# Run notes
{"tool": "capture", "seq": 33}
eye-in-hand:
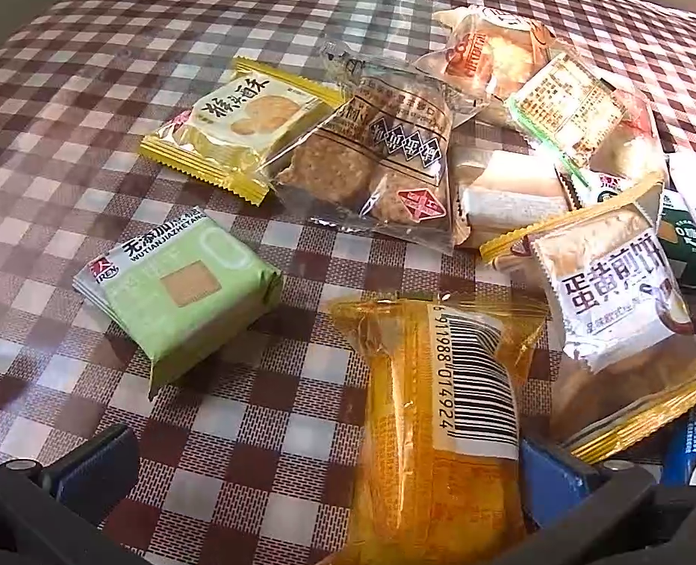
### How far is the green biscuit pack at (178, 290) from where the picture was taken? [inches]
6.3 in

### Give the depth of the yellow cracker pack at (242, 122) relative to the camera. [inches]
8.5 in

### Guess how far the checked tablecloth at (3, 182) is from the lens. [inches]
8.8 in

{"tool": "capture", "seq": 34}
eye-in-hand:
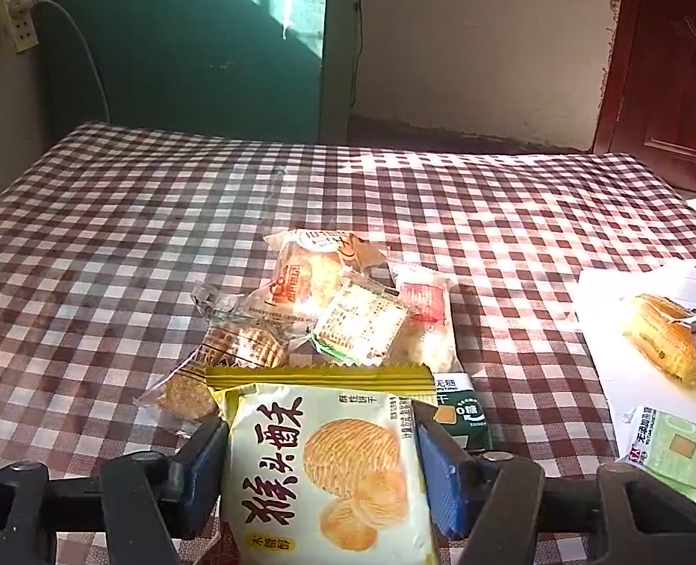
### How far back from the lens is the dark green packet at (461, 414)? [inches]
11.9 in

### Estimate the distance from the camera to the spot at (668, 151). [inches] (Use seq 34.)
69.0 in

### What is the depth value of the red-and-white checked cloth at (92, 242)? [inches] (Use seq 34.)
18.0 in

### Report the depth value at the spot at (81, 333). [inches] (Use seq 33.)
6.8 in

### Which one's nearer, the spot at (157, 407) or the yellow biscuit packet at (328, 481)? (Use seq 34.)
The yellow biscuit packet at (328, 481)

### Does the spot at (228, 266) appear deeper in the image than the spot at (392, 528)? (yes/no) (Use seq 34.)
Yes

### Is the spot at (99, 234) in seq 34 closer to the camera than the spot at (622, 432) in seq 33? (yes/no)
No

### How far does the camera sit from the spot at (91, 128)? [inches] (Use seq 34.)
28.3 in

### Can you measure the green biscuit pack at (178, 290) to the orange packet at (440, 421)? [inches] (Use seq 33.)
3.4 in

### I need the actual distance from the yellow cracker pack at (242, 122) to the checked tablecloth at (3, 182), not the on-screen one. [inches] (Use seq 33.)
4.8 in

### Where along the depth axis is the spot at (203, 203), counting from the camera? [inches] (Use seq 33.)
8.6 in

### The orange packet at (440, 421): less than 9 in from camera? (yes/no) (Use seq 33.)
Yes

